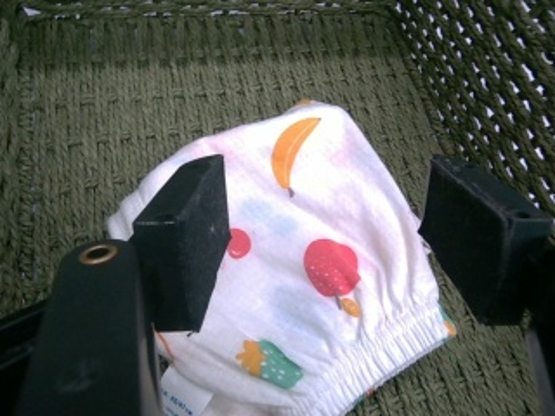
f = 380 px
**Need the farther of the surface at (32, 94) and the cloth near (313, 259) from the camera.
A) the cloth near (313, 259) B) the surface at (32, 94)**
B

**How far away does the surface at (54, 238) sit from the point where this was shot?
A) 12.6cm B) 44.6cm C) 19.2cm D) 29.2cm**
C

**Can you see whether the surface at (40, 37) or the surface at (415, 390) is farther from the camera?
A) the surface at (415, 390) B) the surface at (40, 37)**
B

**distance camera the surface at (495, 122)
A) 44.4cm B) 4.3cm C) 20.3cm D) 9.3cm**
C

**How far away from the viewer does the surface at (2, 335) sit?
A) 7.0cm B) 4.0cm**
A

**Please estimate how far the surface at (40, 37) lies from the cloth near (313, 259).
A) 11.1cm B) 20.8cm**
B

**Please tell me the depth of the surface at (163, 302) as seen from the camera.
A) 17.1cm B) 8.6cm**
B

